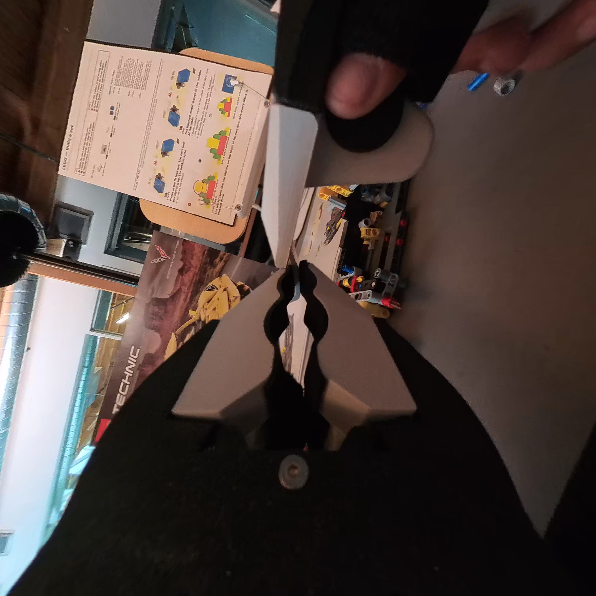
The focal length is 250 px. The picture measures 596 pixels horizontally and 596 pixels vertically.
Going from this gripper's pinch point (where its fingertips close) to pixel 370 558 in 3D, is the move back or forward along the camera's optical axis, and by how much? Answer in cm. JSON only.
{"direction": "back", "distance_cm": 11.3}

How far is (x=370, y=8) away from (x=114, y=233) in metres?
4.384

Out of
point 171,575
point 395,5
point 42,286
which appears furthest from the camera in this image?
point 42,286

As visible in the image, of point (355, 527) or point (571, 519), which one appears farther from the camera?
point (571, 519)

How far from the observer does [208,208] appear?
50.1 cm

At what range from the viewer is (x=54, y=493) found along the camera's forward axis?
3848 millimetres

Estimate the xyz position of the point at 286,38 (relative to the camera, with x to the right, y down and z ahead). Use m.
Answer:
(-0.003, -0.067, 0.064)

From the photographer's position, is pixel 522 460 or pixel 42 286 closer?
pixel 522 460

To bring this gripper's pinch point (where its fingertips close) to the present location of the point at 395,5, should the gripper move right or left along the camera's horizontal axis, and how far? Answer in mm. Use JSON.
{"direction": "right", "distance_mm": 24}

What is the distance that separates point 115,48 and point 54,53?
4.100 m

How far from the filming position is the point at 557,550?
0.071 m

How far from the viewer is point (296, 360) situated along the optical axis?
0.332m

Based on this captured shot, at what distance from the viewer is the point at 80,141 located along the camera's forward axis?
1.786 ft

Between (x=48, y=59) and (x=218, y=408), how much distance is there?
4.869 m

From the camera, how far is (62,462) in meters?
3.836

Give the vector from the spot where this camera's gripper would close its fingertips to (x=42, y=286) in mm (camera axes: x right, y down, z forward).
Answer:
(-3301, -136, 3080)

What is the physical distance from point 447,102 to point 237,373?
0.248 m

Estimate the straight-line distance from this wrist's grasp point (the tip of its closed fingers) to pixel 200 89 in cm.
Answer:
54.5

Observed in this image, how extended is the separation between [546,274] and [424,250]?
2.98 inches

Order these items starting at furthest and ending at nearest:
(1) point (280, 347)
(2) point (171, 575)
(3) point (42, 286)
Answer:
(3) point (42, 286)
(1) point (280, 347)
(2) point (171, 575)

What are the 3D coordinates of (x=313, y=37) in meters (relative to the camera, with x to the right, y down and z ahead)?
(0.004, -0.067, 0.064)

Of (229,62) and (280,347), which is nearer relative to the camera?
(280,347)

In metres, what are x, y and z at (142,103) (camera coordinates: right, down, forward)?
(-0.316, -0.395, 0.508)

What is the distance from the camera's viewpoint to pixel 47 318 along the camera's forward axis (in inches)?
131.22

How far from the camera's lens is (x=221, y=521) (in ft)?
0.142

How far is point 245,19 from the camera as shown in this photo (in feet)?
11.467

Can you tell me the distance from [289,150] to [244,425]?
8.5cm
